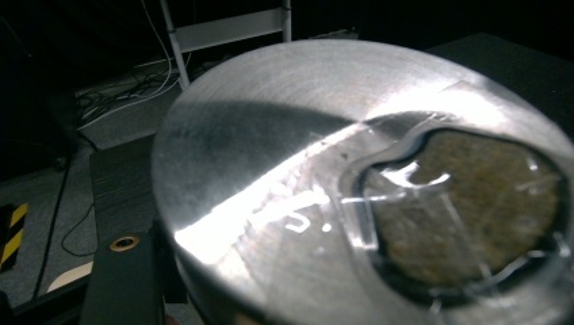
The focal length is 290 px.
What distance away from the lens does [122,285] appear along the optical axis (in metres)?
0.063

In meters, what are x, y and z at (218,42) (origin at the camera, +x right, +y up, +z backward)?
(-0.476, 0.835, -2.036)

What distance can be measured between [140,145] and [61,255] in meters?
1.238

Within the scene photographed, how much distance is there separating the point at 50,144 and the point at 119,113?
19.37 inches

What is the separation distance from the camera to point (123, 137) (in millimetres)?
1684

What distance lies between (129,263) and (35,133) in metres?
1.755

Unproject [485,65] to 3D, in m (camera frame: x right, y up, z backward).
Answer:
(0.248, 0.122, -0.365)

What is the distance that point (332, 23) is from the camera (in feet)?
8.179

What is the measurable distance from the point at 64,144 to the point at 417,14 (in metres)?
1.846

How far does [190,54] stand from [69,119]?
2.897 feet

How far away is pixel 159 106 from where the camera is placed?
75.23 inches

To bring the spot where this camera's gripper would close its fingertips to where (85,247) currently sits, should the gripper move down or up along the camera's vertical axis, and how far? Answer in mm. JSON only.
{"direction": "down", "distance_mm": 334}

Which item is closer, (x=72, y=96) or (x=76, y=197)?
(x=76, y=197)

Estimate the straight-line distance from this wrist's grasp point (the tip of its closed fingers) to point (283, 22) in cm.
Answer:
234.2

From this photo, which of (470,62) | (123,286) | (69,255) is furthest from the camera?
(69,255)

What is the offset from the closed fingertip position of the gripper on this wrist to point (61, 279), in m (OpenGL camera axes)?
(-0.313, -0.150, -0.279)

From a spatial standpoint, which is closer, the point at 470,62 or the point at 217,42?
the point at 470,62

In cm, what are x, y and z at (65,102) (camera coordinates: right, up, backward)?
(-130.8, 35.8, -172.1)

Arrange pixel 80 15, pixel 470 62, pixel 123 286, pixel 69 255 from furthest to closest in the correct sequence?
pixel 80 15 → pixel 69 255 → pixel 470 62 → pixel 123 286

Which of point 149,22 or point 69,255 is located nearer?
point 69,255

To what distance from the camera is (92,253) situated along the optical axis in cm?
115.6

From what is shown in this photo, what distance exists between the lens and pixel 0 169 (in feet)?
4.592

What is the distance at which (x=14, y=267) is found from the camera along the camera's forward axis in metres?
1.118

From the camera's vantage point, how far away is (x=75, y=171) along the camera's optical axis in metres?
1.500

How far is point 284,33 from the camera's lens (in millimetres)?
2244

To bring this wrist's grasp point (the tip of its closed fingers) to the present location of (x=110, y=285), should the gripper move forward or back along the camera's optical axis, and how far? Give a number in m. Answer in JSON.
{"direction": "back", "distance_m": 0.050}

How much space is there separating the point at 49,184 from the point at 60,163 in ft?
0.395
